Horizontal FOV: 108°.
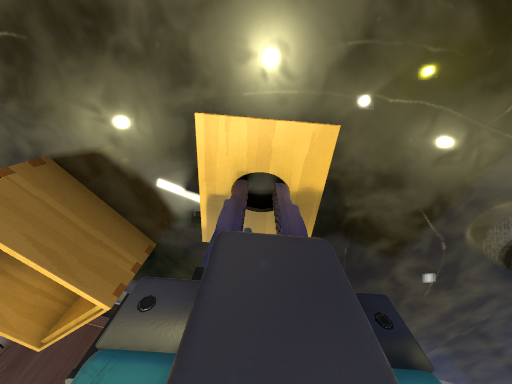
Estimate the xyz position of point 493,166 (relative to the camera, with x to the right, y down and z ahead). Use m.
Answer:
(0.213, -0.023, 0.168)

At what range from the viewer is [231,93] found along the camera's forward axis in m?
0.147

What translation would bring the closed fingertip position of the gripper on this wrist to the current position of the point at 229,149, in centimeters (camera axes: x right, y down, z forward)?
(-2.5, -3.2, -2.1)

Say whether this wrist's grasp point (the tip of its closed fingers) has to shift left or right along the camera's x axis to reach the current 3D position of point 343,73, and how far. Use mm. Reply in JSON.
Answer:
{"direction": "right", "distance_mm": 61}

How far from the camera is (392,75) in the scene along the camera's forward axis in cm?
13.9

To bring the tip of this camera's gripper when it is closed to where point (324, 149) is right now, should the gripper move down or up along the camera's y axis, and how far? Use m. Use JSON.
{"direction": "up", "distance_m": 0.031}

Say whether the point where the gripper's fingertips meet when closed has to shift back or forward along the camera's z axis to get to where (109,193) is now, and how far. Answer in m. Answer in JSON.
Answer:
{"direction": "forward", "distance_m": 0.020}

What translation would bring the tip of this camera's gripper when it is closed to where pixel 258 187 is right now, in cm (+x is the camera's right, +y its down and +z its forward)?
(-0.2, -0.3, 1.4)

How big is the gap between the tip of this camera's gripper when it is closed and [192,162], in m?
0.068

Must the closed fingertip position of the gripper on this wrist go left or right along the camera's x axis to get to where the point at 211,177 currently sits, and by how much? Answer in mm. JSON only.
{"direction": "left", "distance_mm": 42}

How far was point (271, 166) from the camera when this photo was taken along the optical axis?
0.153m

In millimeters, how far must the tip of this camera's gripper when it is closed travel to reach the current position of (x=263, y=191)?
16

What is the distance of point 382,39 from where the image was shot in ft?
0.426

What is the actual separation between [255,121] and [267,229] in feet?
0.325

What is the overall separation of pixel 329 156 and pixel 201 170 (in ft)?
0.343

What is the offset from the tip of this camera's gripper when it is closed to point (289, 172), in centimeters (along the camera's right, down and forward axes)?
(2.4, -1.4, -1.3)

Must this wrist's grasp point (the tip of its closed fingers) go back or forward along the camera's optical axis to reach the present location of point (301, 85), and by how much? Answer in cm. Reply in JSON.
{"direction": "back", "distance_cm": 2.5}

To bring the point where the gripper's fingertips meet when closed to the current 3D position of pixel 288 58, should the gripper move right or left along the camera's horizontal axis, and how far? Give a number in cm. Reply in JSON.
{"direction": "right", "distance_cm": 1.9}

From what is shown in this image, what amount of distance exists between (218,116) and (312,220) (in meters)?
0.121

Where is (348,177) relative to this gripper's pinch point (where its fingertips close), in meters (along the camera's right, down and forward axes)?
(0.083, -0.012, 0.007)
